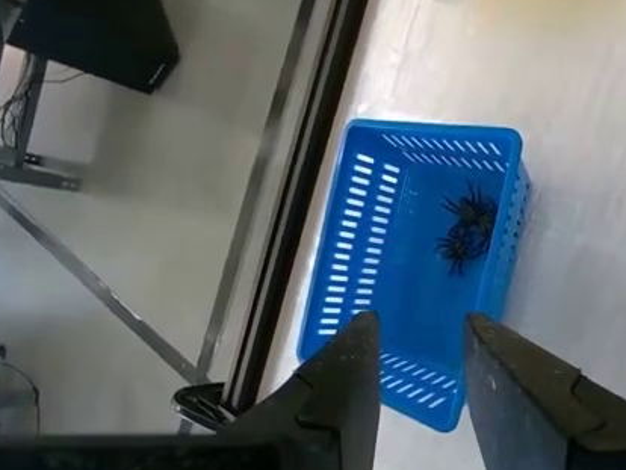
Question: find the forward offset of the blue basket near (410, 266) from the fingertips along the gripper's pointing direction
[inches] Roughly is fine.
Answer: 8 inches.

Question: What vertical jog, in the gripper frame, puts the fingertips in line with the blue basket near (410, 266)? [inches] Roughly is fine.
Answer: 3 inches down.

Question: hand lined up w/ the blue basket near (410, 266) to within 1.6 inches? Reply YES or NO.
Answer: NO.

